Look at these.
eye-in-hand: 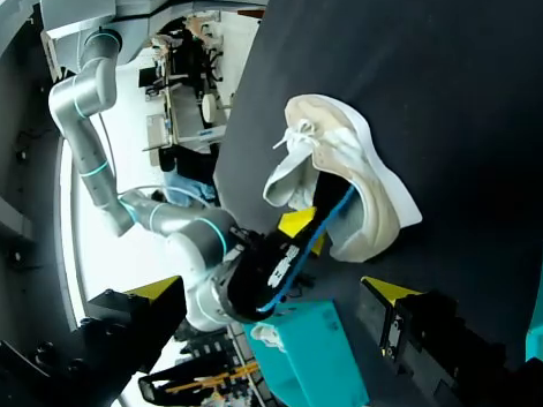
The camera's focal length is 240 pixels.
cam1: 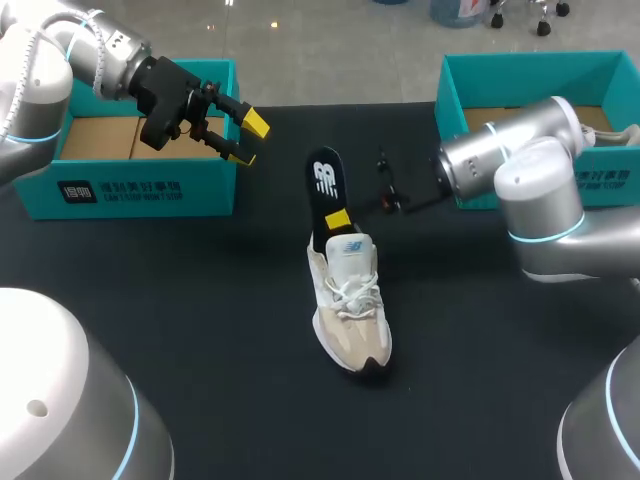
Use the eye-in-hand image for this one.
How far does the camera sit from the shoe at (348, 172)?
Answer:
around 27.3 centimeters
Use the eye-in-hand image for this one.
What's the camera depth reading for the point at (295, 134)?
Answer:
around 31.1 centimeters
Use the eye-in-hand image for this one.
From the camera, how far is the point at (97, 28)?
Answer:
around 44.9 centimeters
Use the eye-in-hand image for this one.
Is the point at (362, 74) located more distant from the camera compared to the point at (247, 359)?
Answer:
nope
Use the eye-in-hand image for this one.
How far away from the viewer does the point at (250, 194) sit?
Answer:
around 79.0 centimeters
